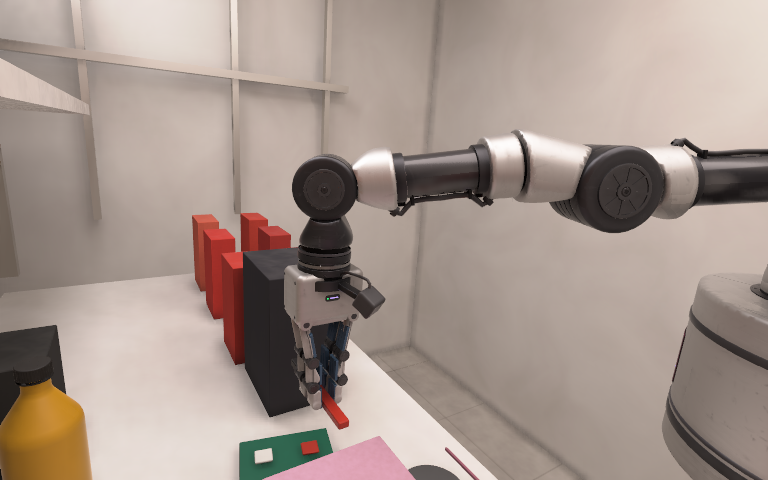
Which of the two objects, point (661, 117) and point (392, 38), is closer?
point (661, 117)

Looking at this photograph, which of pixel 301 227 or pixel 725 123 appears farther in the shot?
pixel 301 227

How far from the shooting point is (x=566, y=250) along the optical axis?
1619 millimetres

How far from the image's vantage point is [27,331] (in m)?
0.62

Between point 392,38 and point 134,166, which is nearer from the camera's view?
point 134,166

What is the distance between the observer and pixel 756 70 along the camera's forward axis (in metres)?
1.10

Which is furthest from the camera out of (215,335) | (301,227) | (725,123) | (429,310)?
(429,310)

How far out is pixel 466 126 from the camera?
203.9 cm

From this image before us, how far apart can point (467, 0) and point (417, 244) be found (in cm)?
128.1

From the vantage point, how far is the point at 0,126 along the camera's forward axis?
1381 mm

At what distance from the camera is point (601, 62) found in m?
1.45

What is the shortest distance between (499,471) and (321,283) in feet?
5.11

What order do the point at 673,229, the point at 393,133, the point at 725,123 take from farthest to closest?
the point at 393,133, the point at 673,229, the point at 725,123

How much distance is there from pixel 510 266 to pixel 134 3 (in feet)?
5.93

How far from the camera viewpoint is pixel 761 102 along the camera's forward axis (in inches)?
43.15

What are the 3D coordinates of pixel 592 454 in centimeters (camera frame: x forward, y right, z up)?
(158.7, 80.3, -82.6)

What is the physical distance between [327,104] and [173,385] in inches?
55.25

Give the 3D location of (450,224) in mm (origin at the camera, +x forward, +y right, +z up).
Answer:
(2193, 354, 83)

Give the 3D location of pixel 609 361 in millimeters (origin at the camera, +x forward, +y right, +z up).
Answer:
(1503, 823, -443)

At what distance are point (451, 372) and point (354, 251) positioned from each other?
856 millimetres

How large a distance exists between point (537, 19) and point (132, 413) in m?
1.85

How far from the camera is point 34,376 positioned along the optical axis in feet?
1.41

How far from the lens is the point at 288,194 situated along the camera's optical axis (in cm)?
195.9
